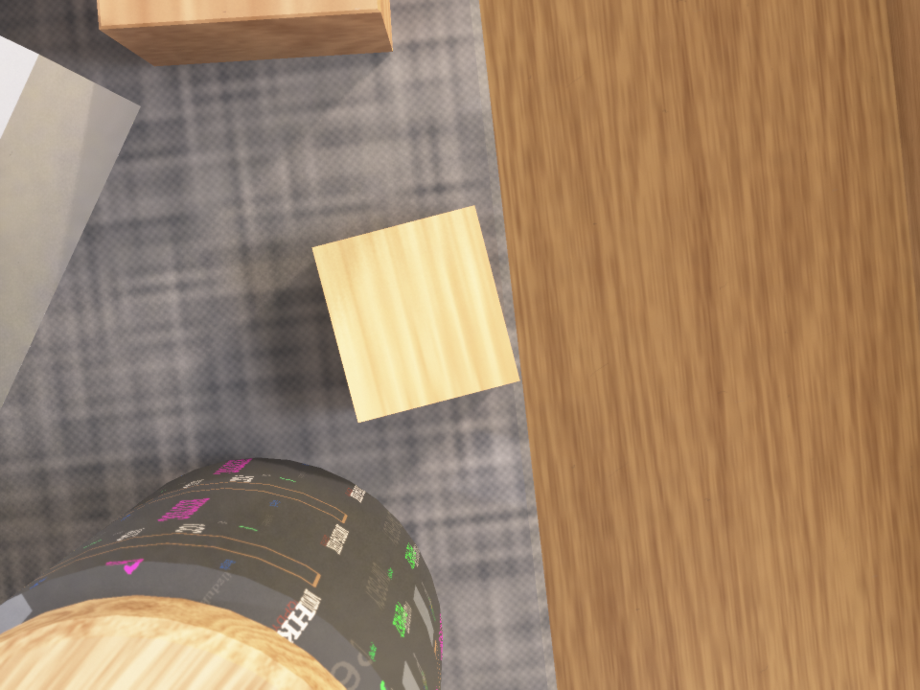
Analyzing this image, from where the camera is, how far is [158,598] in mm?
190

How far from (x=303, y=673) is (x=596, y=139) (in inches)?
41.98

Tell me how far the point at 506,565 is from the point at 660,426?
3.060ft

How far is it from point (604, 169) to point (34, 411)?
37.25 inches

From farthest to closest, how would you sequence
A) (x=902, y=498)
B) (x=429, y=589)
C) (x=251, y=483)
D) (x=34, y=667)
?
(x=902, y=498) → (x=429, y=589) → (x=251, y=483) → (x=34, y=667)

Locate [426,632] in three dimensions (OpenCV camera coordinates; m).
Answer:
(-0.006, 0.049, 0.260)

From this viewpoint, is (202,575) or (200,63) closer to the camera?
(202,575)

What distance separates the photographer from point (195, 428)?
0.312m

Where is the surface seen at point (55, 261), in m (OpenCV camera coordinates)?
(-0.080, -0.017, 0.299)

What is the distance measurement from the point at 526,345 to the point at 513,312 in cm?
91.8

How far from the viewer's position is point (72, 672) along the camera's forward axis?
178 millimetres

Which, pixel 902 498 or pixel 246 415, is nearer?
pixel 246 415

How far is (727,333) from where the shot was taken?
122.9 centimetres

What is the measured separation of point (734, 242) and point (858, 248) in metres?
0.100

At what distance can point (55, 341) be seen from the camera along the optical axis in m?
0.311

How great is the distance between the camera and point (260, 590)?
197mm

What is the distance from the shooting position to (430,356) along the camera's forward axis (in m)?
0.282

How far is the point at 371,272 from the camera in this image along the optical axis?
28.1 cm

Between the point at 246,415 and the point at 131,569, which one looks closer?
the point at 131,569

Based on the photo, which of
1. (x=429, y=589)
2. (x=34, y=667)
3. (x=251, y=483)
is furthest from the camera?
(x=429, y=589)

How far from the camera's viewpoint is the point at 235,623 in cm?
18.6

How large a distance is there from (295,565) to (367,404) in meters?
0.070

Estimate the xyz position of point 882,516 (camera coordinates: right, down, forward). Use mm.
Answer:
(345, 140, 1237)
